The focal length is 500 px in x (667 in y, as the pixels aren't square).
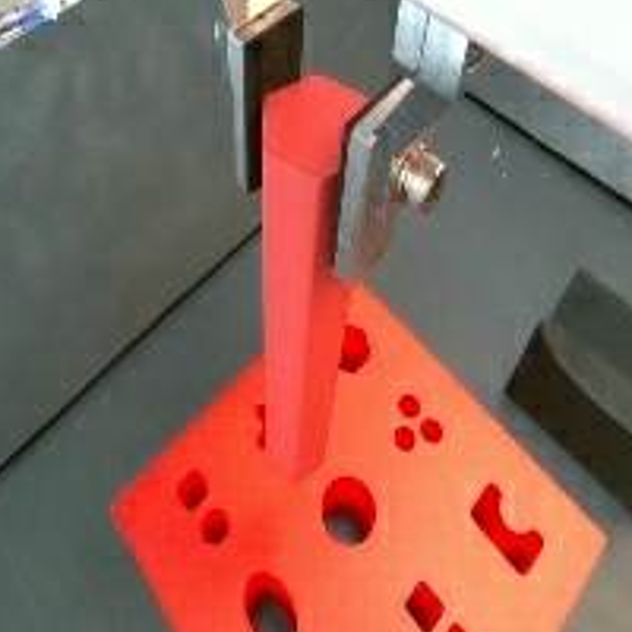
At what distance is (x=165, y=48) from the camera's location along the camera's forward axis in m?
0.430

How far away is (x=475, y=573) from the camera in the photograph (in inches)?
12.25

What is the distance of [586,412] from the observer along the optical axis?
0.371m

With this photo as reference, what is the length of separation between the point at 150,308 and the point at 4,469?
0.496 ft

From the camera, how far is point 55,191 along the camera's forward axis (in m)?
0.383

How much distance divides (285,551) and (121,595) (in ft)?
0.418

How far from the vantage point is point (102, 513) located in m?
0.366

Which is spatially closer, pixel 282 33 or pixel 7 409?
pixel 282 33

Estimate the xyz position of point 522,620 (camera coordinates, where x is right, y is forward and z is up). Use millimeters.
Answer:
(121, 300, -134)

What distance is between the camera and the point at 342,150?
0.405 feet

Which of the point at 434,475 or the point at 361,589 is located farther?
the point at 434,475

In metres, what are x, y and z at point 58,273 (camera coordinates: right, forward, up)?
(-0.210, 0.387, 0.026)

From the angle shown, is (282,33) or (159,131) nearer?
(282,33)

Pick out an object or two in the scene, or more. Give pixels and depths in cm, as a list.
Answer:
- long slim red bar [298,279]: 15.4 cm
- wide flat red block [390,548]: 31.5 cm

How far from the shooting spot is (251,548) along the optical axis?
1.022 ft

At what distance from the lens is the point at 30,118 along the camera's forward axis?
37.1cm

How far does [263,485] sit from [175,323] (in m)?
0.168

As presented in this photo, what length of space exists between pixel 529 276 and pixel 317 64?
26.7 centimetres
